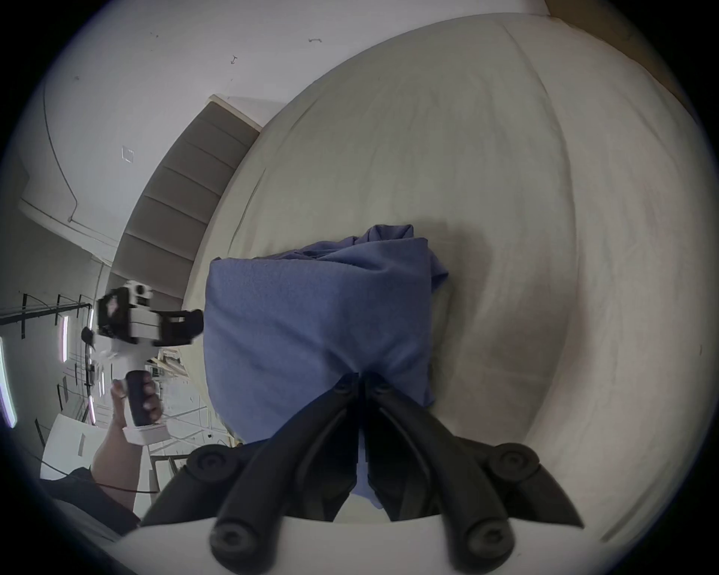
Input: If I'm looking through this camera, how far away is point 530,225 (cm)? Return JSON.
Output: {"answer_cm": 9.0}
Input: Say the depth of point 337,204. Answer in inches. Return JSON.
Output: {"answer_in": 7.5}
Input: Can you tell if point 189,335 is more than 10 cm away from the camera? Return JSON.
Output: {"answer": true}
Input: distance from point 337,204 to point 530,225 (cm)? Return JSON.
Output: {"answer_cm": 15.8}
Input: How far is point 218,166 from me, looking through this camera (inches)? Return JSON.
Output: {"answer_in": 28.9}
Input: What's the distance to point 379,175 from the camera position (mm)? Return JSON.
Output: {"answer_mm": 168}
